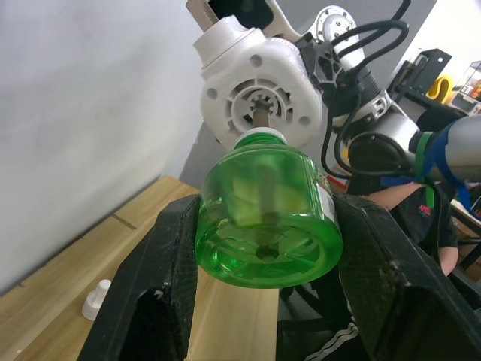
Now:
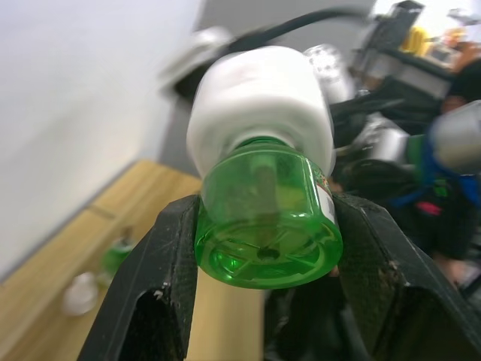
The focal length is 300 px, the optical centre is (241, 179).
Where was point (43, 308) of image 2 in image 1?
[62, 309]
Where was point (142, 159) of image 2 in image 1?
[165, 176]
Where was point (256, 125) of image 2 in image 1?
moved
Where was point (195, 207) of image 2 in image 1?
on the gripper
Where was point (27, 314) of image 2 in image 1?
[47, 313]
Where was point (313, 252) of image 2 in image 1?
on the gripper
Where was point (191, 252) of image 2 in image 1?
on the gripper
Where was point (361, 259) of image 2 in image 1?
on the gripper
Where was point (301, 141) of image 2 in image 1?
moved
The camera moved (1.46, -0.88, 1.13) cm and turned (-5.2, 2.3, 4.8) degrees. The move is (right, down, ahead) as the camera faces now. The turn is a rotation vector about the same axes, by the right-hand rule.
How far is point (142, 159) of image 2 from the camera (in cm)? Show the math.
Match in image 1: (165, 176)
Lens distortion: small
Corrected for the turn = (165, 176) rotated by (5.2, -2.3, -4.8) degrees = (151, 156)
Shift in x = 151 - 142 = 9 px, too small to triangulate
Depth ≈ 59.9 cm
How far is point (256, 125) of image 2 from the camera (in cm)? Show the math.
Match in image 1: it moved, so can't triangulate
Depth ≈ 10.0 cm
